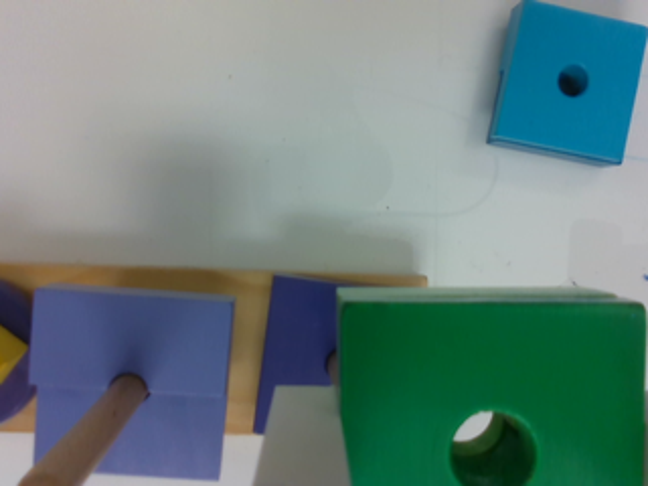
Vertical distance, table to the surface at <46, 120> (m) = 0.000
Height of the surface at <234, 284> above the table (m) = 0.017
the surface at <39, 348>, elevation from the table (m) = 0.089
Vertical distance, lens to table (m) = 0.339
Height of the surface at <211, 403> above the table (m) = 0.083
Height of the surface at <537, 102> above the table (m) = 0.024
